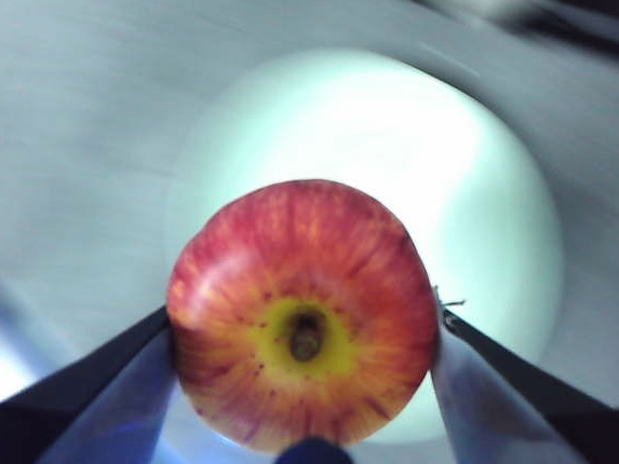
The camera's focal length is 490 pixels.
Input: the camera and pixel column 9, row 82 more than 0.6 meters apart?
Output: No
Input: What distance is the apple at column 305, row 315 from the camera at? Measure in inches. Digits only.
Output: 4.5
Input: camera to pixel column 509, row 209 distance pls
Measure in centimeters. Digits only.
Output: 26.0
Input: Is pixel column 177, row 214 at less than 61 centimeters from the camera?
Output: Yes
